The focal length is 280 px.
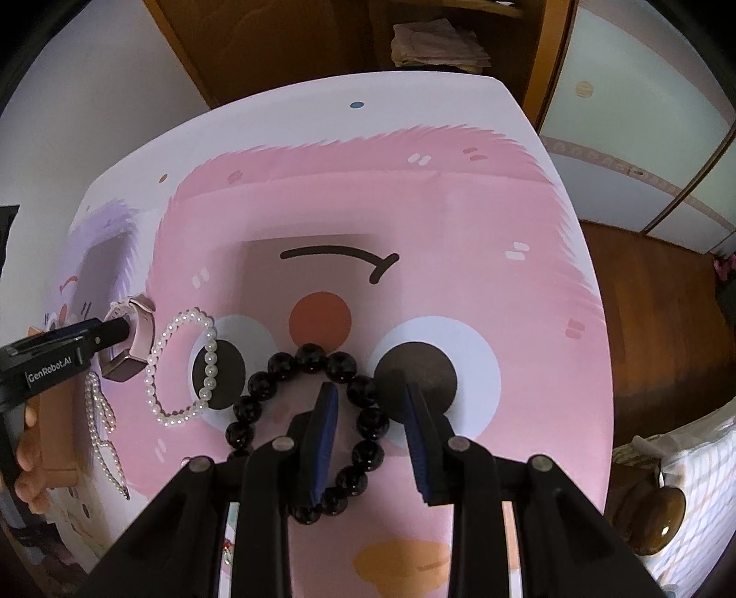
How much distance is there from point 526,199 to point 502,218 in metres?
0.029

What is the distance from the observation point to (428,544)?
108 millimetres

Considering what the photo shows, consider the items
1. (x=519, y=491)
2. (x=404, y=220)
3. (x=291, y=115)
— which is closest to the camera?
(x=519, y=491)

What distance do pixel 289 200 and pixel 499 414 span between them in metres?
0.183

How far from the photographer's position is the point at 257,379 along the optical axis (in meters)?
0.132

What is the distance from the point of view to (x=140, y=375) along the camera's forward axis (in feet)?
0.505

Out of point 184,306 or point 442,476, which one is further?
point 184,306

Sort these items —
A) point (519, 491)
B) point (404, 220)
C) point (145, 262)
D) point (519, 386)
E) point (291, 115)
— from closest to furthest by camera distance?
point (519, 491) < point (519, 386) < point (404, 220) < point (145, 262) < point (291, 115)

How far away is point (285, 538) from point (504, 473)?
0.063 metres

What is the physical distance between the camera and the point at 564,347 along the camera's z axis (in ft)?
0.419

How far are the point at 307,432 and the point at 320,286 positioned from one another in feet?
0.287

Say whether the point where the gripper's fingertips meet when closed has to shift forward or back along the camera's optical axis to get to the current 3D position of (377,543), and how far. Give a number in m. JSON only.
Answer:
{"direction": "back", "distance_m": 0.018}

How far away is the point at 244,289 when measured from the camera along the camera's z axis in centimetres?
16.0

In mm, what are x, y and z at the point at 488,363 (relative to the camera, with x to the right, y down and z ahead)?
(60, 23, 132)

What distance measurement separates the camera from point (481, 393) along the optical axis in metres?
0.128

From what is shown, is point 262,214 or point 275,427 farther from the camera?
point 262,214

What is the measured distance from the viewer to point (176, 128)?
0.811 ft

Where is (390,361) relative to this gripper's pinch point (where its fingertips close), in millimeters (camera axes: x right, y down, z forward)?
(10, -14, 9)

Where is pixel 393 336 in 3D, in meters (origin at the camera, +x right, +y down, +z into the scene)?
(0.013, 0.010, 0.142)

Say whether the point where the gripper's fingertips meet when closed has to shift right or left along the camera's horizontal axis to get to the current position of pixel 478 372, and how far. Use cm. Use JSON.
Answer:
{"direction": "right", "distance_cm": 5.4}

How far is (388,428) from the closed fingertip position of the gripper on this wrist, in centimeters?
1.8

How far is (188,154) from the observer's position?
218 millimetres

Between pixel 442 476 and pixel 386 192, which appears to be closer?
pixel 442 476

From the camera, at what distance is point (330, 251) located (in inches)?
6.28

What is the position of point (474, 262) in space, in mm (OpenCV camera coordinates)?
(59, -30, 147)

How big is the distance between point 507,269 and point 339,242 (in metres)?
0.098

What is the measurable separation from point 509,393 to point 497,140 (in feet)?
0.613
